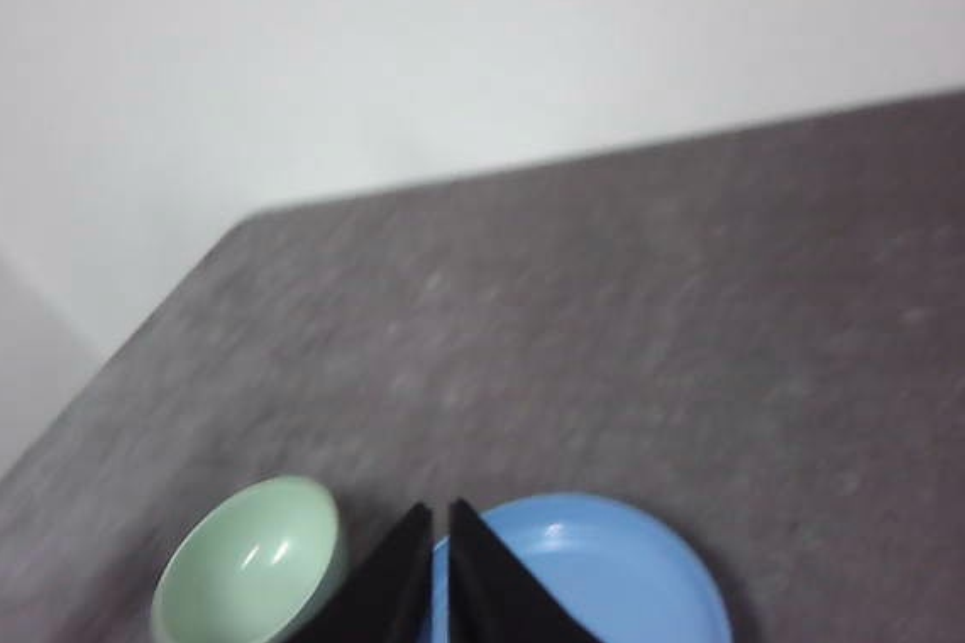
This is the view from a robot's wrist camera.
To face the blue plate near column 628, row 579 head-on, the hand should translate 10.8 cm to the right and 20.8 cm down.
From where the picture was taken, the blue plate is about 43.3 cm away.
